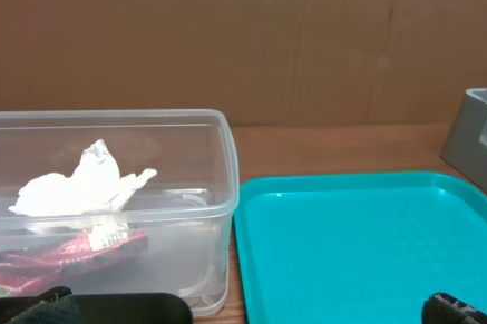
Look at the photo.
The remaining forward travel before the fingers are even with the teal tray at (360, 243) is 23.6 cm.
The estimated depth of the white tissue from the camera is 34.4 cm.
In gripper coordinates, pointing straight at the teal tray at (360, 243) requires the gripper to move down.
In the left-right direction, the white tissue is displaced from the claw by 15.1 cm to the left.
